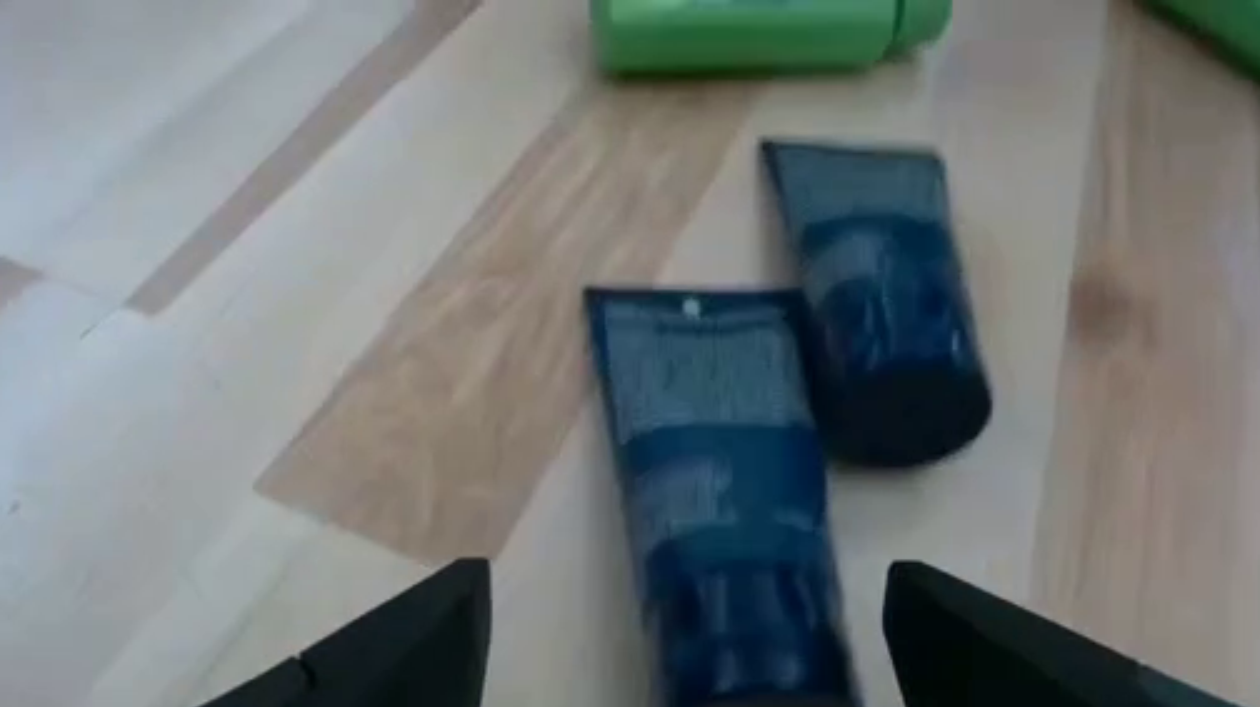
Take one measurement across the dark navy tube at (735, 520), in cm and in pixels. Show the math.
Physical size ≈ 3.1 cm
Endpoints: (631, 537), (826, 507)
Size in the image = √((826 - 631)² + (537 - 507)²) = 197 px
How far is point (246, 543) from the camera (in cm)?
14.2
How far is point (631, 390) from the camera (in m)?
0.15
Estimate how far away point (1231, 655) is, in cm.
13.9
